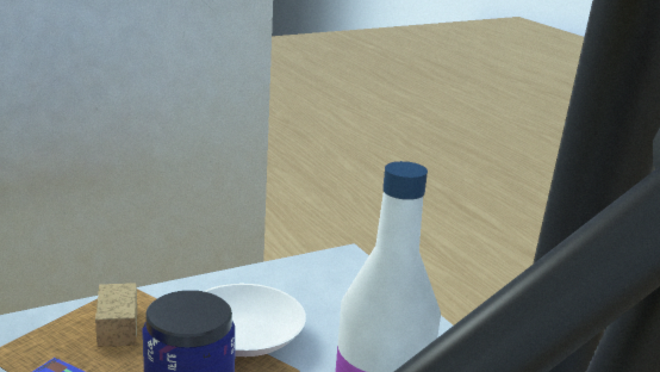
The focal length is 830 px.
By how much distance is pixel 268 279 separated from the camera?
103.8 cm

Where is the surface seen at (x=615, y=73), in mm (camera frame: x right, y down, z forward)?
(173, -68, 526)

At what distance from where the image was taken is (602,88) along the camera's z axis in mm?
536

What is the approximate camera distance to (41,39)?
112.6 cm

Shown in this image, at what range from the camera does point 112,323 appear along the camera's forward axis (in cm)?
86.9

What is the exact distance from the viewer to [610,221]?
39.9 centimetres

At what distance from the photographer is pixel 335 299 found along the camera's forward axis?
100.5 cm

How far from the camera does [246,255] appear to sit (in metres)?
1.44

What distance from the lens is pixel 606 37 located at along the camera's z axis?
0.52 m

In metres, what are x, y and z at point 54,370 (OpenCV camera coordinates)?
(-0.268, 0.179, 0.787)

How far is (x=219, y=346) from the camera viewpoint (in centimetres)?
76.4
